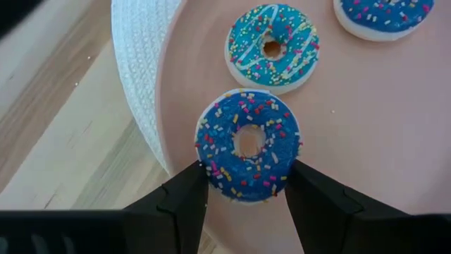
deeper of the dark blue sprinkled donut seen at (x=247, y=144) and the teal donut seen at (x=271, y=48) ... teal donut
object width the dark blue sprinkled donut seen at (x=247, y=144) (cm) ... 4.0
